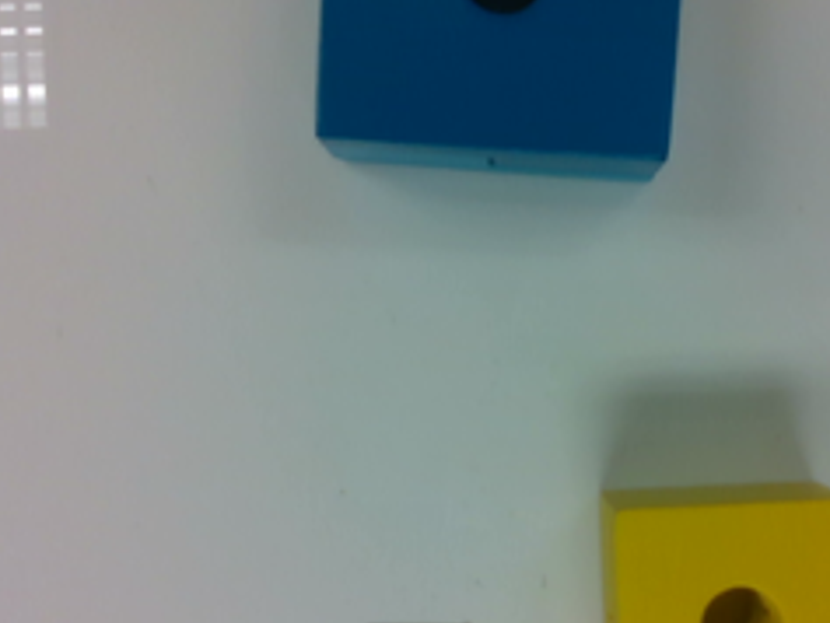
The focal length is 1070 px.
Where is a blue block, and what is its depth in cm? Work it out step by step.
Position in the image: (555, 85)
Endpoints: (319, 55), (673, 71)
Size in the image = sqrt((673 - 319)**2 + (71 - 55)**2) = 354 px
Actual size ~ 6.6 cm
Distance from the camera = focal length * actual size / size in the image = 1070 * 6.6 / 354 = 19.9 cm
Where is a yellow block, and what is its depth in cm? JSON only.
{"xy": [733, 596], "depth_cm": 22.5}
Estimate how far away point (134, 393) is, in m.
0.231
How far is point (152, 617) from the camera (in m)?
0.232
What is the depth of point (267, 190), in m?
0.231
